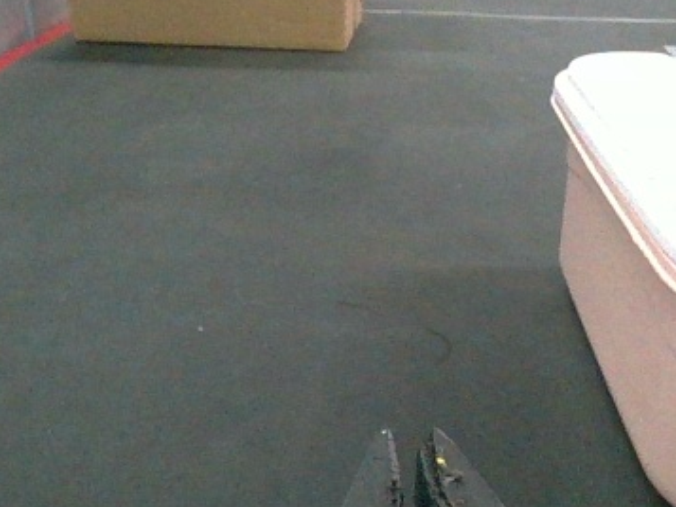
> is the spot at (186, 458) further away than 840 millimetres from cam
Reply YES or NO.
NO
> does the spot at (12, 485) sit closer to the lens than the spot at (430, 333) does
Reply YES or NO.
YES
> What's the range from the camera to the spot at (610, 356)? No need to be exact.
439 millimetres
> What is the depth value of the spot at (480, 101)? No need to be exact.
1023 millimetres
